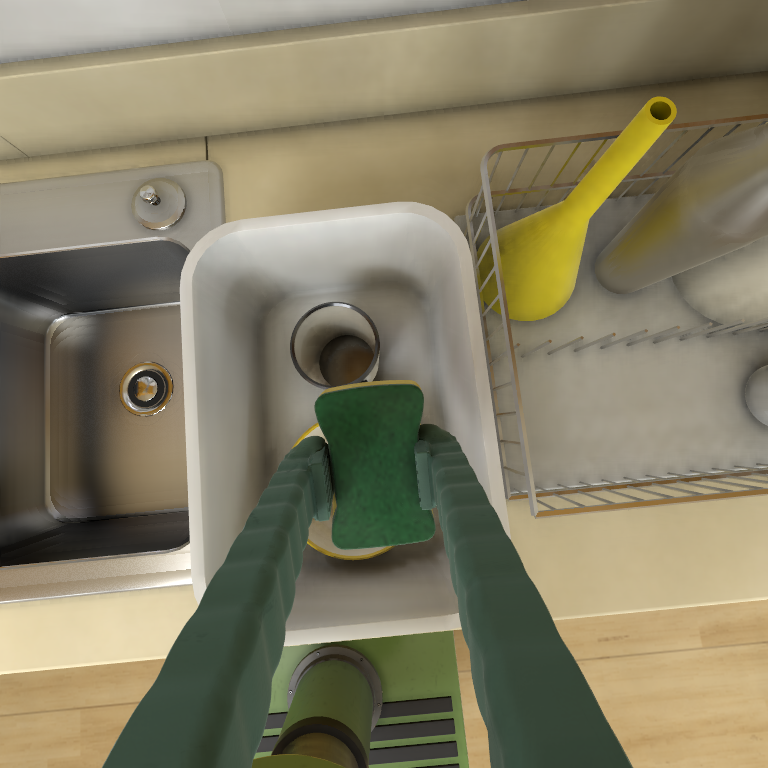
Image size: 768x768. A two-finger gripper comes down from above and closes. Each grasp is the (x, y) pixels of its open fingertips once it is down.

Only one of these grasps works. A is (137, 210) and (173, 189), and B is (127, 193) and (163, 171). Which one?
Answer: A

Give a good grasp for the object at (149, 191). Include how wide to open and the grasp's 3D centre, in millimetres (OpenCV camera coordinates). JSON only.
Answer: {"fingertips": [[143, 212], [167, 188]], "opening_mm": 41, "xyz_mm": [-278, -223, 446]}

